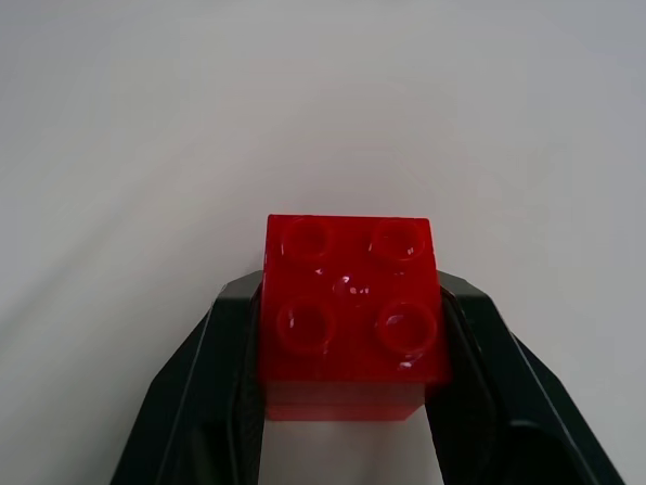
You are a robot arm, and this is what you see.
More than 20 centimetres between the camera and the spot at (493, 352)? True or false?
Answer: False
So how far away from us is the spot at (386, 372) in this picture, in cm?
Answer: Depth: 6.9 centimetres.
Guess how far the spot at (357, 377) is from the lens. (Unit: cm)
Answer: 6.8 centimetres.
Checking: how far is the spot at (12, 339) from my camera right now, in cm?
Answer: Looks like 10.8 centimetres.
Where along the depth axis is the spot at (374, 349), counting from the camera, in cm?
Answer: Estimated at 7.0 centimetres.
